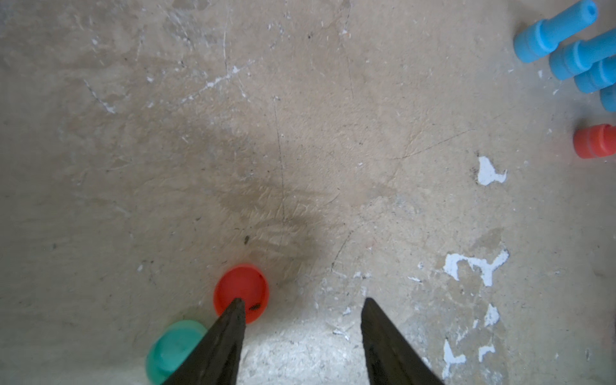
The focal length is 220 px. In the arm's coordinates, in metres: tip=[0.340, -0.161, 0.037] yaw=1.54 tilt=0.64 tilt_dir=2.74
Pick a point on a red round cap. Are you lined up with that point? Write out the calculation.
Red round cap: at (242, 282)
Spot straight below the gripper: (293, 292)
Offset right in the image ≈ -0.027 m
Offset up in the image ≈ 0.007 m
Image right, in the arm's axes = (cos(yaw), sin(yaw)) = (cos(1.54), sin(1.54)) = (0.031, 1.000)
Image up, in the arm's axes = (-sin(yaw), cos(yaw)) = (-1.000, 0.031)
Move = offset right × image right + offset up × image up = -0.027 × (0.031, 1.000) + 0.007 × (-1.000, 0.031) = (-0.008, -0.027) m
Goal = tip + move = (0.340, -0.161) + (-0.008, -0.027) = (0.332, -0.188) m
Length of the move = √((-0.008)² + (-0.027)²) = 0.028 m
Lined up (within 0.02 m)? 0.028 ≥ 0.02, so no
